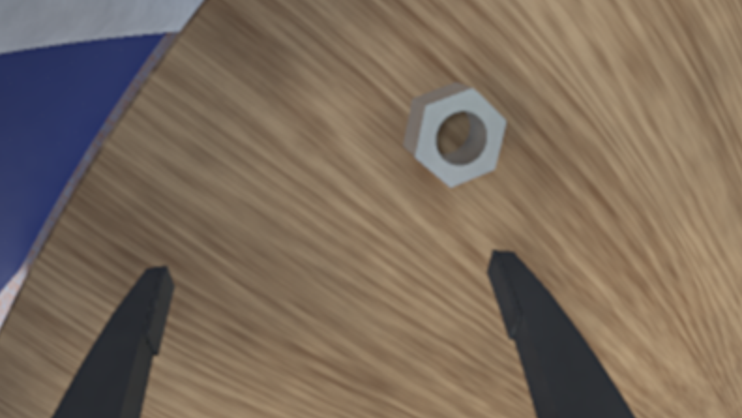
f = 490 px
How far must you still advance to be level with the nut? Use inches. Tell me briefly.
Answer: 2.4 inches.
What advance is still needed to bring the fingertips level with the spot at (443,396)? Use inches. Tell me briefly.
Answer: I'd say 1.1 inches.
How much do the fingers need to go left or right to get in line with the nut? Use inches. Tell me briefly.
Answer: Looks like 2.2 inches to the right.
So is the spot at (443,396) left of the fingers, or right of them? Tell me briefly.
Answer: Pretty sure it's right.
